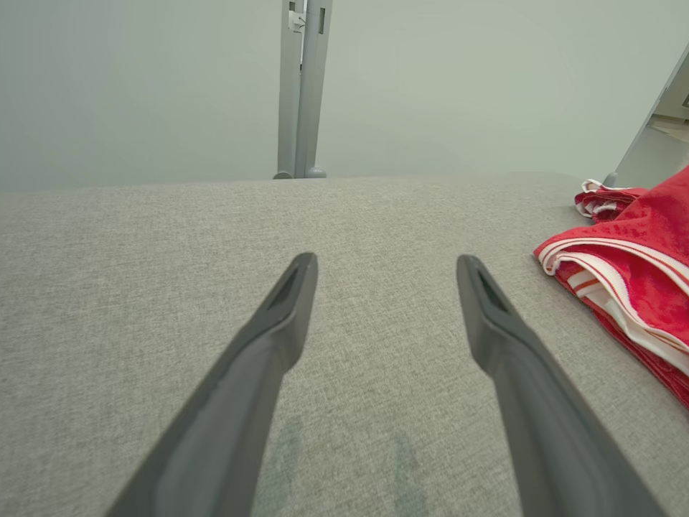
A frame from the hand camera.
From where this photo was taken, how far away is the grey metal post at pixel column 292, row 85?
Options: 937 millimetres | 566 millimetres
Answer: 566 millimetres
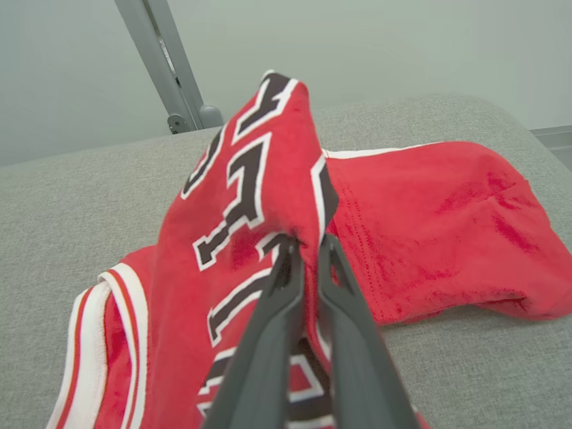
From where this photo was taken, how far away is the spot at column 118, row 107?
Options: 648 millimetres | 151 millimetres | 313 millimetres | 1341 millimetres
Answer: 648 millimetres
